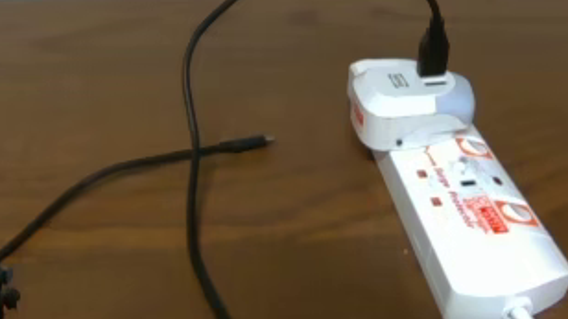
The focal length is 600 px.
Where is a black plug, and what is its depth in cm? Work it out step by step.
Pixel: (436, 45)
Edges: (432, 17), (432, 76)
Span in the image = 76 − 17 = 59 px
Actual span ≈ 3.5 cm
Depth = focal length × actual span ÷ span in the image = 600 × 3.5 ÷ 59 = 35.6 cm
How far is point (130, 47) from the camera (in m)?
0.513
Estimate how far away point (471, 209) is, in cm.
30.6
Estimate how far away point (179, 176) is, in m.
0.370
